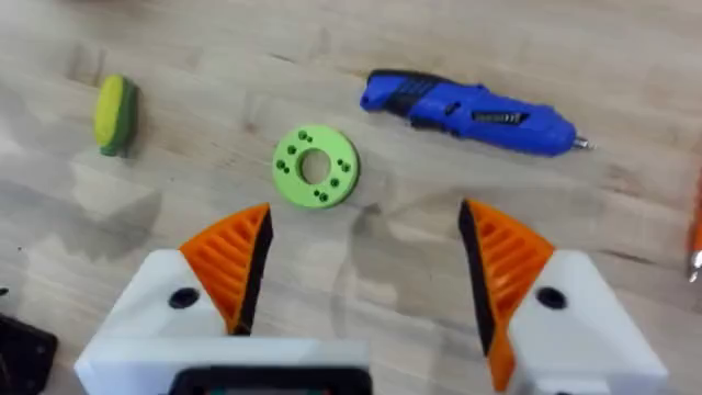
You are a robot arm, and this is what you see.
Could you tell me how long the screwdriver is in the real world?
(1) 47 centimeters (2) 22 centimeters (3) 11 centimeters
2
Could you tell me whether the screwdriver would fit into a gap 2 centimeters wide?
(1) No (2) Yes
1
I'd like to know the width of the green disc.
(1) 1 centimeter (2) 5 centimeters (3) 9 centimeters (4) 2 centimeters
3
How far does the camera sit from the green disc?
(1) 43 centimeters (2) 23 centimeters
1
